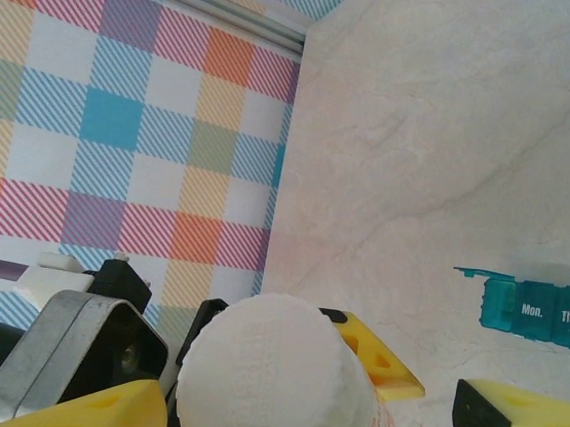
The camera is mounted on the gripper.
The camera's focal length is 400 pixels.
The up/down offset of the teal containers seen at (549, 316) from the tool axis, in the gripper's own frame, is 3.4 inches down.
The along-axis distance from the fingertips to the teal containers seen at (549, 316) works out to 6.0 inches.
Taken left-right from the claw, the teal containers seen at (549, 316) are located 6.4 inches right.
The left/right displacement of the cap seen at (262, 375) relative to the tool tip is 0.4 inches left.
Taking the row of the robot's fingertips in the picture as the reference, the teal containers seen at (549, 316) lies above it.
